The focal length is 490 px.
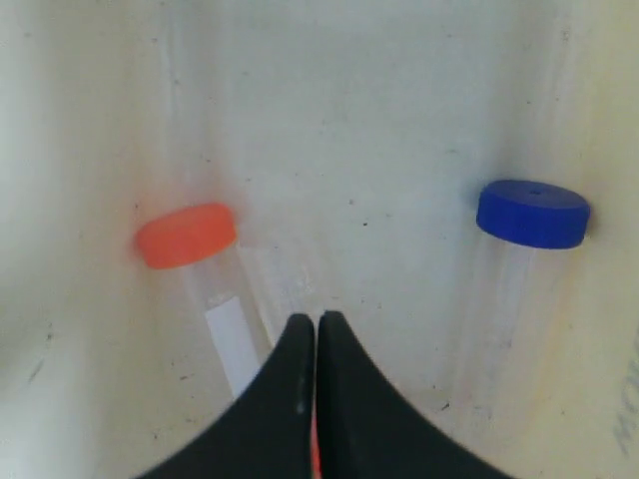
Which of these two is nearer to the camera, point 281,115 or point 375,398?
point 375,398

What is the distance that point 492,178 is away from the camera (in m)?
0.181

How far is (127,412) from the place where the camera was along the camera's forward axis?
0.616ft

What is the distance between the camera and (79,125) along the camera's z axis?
148 mm

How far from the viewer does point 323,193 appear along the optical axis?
18.9cm

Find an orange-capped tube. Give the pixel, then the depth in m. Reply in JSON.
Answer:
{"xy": [187, 235], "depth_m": 0.177}

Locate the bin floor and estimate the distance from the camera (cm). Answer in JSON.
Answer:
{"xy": [349, 111], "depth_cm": 17.9}

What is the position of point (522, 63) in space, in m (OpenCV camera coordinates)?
(0.069, -0.053, 0.168)

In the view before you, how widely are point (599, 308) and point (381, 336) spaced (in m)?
0.081

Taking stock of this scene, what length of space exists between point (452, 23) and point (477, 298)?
0.103 meters

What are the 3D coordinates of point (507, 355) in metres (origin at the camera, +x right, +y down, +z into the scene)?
(0.077, 0.055, 0.201)

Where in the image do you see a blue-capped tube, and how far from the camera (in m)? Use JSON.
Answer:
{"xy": [531, 213], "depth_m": 0.157}

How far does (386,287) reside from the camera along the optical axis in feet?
0.651

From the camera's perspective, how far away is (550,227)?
0.514ft

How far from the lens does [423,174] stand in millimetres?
183

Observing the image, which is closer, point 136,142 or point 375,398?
point 375,398

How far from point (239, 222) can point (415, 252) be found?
7.1 cm

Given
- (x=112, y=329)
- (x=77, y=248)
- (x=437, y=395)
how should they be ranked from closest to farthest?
(x=77, y=248) < (x=112, y=329) < (x=437, y=395)

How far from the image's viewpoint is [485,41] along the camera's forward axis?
6.59 inches

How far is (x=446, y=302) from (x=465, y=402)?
0.048m
